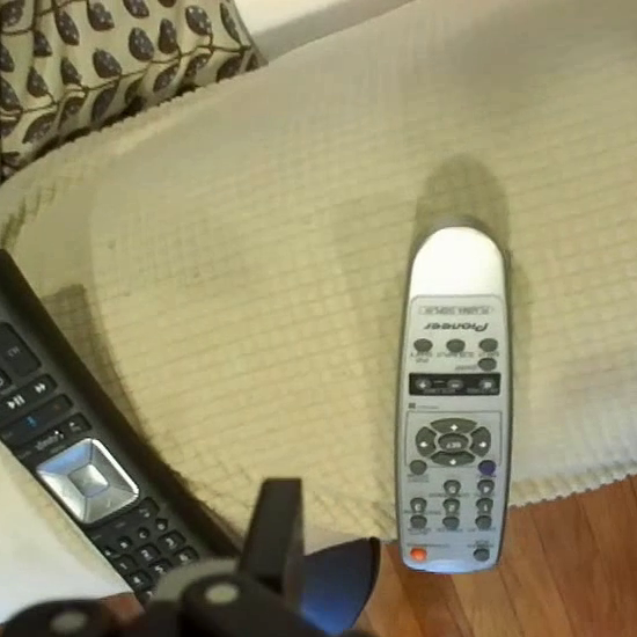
(1) With the gripper opened to 7 cm, will the grey remote @ (454, 400) fit between the fingers? Reply YES or NO.
Solution: YES
(2) Find the distance between the grey remote @ (454, 400) and the camera. [centimeters] Round it.
Solution: Approx. 33 cm
(3) How far does the black remote @ (65, 424) lie from the point of view of this shot? [centimeters] Round it.
Solution: Approx. 34 cm
